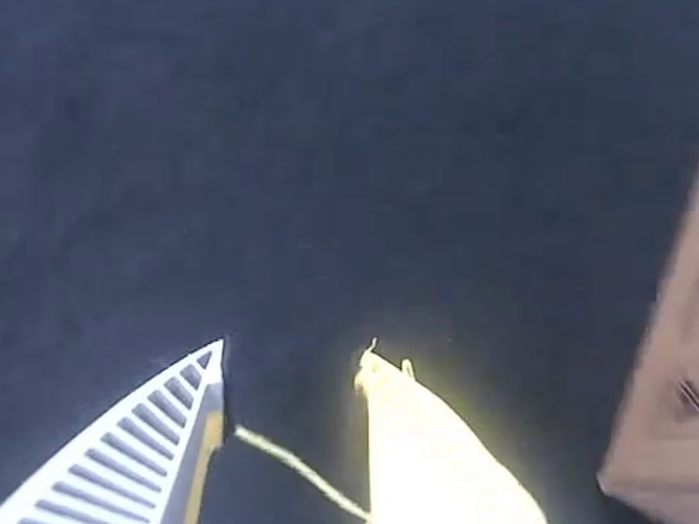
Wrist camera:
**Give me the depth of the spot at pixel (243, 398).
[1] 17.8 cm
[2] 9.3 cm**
[1]

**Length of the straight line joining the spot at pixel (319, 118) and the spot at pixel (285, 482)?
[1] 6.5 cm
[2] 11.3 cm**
[2]

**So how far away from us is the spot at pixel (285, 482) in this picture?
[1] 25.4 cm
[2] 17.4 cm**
[2]

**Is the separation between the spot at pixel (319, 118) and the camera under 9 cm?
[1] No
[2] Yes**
[1]

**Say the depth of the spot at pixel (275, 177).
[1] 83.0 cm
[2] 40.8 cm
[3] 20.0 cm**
[3]

